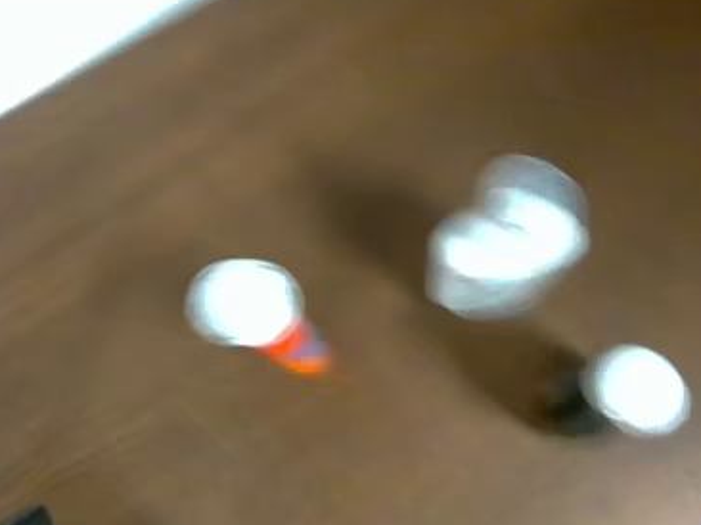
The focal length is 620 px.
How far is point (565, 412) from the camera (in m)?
0.355
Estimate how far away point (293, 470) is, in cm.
36.3
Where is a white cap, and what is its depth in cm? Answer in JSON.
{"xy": [636, 391], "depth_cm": 24.7}
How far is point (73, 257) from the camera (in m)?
0.405
